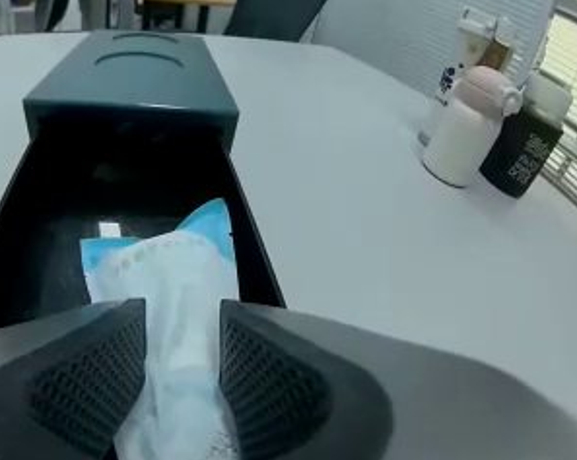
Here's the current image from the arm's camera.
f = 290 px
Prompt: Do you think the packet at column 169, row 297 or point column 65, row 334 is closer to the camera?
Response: Point column 65, row 334

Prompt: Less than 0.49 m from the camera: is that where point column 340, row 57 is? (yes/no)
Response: No

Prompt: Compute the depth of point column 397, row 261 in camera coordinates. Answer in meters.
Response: Around 0.244 m

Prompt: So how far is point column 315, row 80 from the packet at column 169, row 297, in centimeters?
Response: Around 50.1 cm

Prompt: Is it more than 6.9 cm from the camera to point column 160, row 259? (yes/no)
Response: Yes

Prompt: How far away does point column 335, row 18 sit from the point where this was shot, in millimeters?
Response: Around 1379 mm

